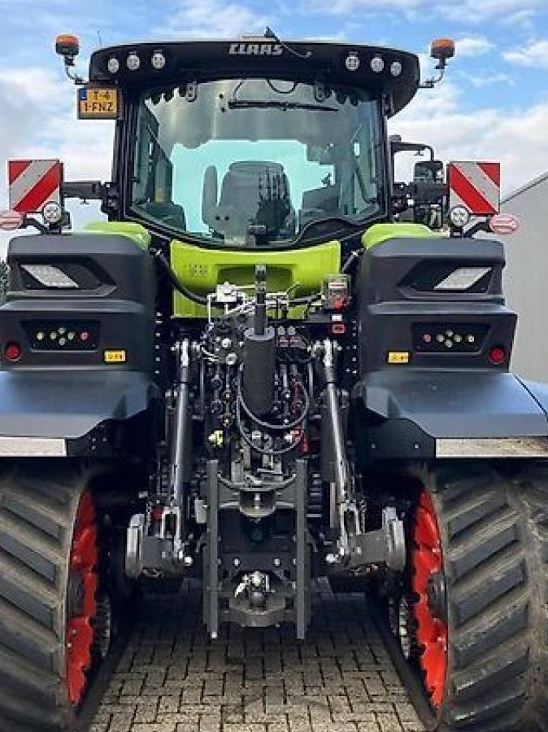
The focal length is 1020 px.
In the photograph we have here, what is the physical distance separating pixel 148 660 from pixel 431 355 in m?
2.16

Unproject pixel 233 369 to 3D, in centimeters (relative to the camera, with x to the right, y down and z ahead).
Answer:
(-18, 1, 446)

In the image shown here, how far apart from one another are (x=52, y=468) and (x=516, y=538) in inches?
72.4

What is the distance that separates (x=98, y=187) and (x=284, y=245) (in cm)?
108

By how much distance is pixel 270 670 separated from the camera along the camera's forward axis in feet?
16.3

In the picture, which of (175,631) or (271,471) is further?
(175,631)

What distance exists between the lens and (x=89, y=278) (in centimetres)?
423

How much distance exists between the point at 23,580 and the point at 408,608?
6.05 ft

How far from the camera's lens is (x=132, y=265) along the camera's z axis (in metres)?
4.28

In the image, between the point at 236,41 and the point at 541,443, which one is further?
the point at 541,443

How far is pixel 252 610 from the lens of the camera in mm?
4039

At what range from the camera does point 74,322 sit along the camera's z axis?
4184 millimetres

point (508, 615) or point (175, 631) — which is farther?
point (175, 631)

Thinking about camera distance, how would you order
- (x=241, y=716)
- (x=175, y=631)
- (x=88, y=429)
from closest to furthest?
(x=88, y=429), (x=241, y=716), (x=175, y=631)

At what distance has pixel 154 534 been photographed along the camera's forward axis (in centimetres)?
416

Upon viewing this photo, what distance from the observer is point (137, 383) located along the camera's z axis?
4254 mm

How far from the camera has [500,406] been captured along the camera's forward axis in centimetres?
389

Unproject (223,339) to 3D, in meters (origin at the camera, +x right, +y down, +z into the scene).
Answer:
(-0.22, -0.11, 4.48)

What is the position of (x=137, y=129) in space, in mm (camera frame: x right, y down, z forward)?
(-715, -1232, 5297)

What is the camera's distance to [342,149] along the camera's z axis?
5248 mm

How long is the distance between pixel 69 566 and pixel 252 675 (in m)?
1.40

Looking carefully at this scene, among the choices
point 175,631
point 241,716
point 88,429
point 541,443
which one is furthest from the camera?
point 541,443

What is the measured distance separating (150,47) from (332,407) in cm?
210
